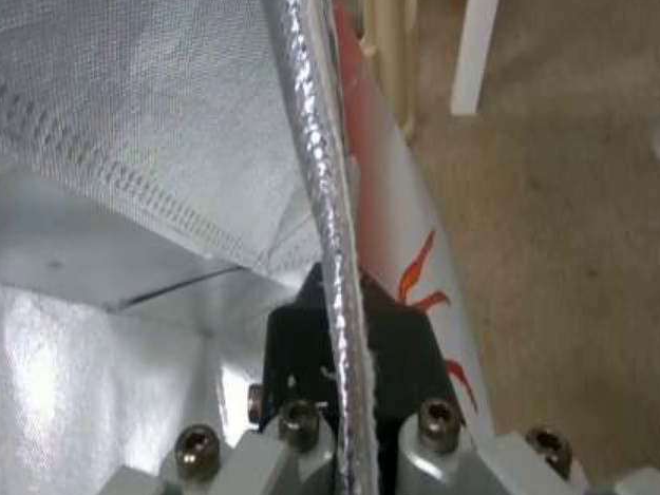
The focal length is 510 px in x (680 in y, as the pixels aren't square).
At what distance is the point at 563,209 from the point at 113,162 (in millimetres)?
846

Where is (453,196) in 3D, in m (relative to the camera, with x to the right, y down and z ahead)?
(0.207, -0.063, 0.900)

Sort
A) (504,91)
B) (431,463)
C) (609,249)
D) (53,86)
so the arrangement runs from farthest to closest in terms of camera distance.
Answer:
(504,91) → (609,249) → (53,86) → (431,463)

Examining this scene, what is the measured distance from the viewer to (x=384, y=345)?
0.11m

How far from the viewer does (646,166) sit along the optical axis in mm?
911

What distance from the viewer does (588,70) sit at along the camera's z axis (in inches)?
41.69

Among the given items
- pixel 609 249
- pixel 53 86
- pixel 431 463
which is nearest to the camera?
pixel 431 463

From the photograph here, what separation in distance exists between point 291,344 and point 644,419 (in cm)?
70.7

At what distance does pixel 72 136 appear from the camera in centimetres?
14.0

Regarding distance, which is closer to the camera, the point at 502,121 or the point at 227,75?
the point at 227,75

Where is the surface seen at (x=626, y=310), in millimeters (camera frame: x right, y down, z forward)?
(419, 69, 761)

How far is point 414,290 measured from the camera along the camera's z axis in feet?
0.50

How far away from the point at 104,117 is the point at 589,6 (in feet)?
4.13

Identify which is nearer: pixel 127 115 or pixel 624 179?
pixel 127 115

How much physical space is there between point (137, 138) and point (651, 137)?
101.0cm

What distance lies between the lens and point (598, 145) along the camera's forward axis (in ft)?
3.10

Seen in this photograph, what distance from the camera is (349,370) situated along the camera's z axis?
0.10 metres

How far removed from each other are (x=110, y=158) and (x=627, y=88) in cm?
109.2

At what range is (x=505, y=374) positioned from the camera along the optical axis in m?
0.71

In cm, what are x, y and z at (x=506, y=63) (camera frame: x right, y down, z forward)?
(35.4, -27.7, 108.6)

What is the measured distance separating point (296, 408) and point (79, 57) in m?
0.09

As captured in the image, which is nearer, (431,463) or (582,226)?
(431,463)

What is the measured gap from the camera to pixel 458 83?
98.7 cm
